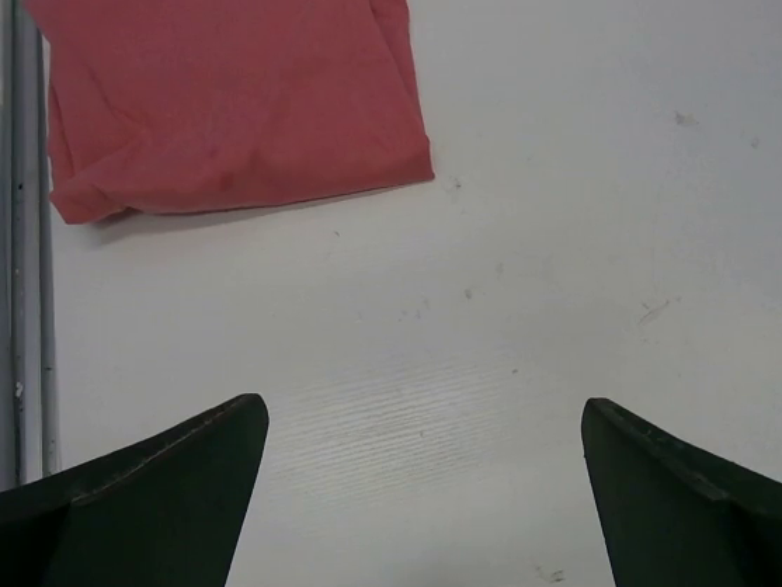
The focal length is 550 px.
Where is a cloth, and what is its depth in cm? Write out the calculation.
Position in the image: (188, 106)
Endpoints: (48, 112), (415, 78)
Size in pixels = sqrt((415 - 48)^2 + (112 - 78)^2) = 369 px
Physical size ≈ 25.5 cm
Distance = focal length * physical size / size in pixels = 550 * 25.5 / 369 = 38.0 cm
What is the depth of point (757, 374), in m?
0.376
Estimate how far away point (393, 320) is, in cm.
37.4
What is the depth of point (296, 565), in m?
0.329
